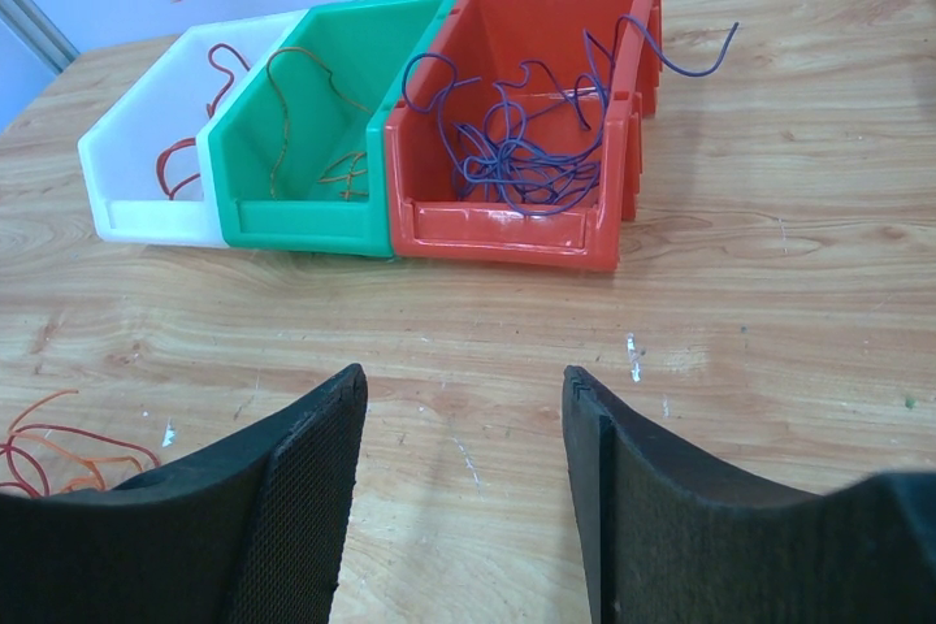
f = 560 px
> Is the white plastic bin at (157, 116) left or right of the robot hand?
That's left.
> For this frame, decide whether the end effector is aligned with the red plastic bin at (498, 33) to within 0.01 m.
No.
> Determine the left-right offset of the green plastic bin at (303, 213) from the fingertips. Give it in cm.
About 10.0 cm left, I think.
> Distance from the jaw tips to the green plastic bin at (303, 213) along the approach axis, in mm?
It's 166 mm.
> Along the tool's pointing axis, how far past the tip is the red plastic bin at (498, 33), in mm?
Close to 285 mm.
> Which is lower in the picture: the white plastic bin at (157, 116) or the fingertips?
The fingertips are lower in the picture.
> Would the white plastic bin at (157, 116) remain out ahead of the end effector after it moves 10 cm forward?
Yes.
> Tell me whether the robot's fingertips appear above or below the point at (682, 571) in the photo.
The robot's fingertips appear above the point at (682, 571) in the photo.
